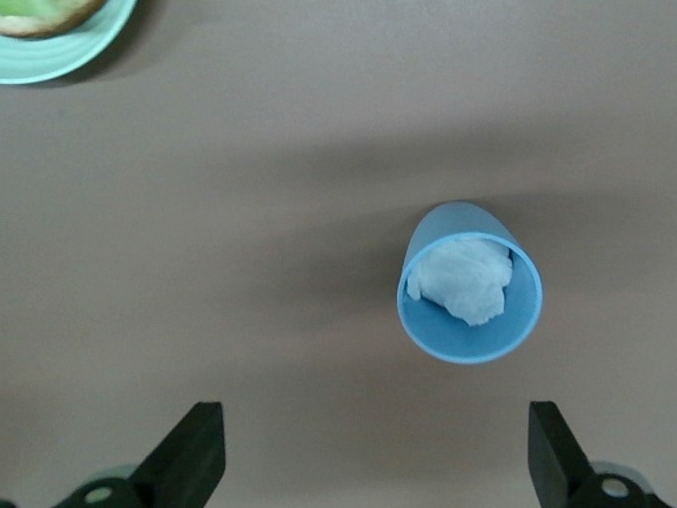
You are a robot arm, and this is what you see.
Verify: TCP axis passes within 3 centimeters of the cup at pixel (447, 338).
no
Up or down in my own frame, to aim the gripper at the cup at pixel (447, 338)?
down
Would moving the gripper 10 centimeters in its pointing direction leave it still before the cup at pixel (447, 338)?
yes
